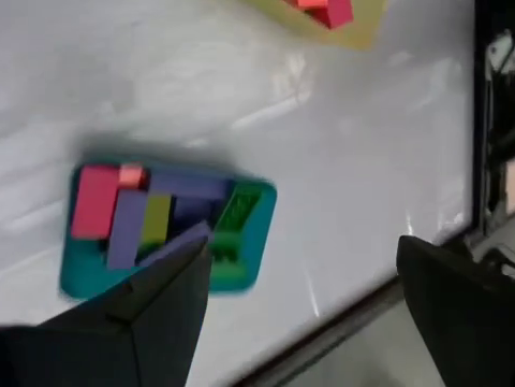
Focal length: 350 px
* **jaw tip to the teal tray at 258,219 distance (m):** 0.26
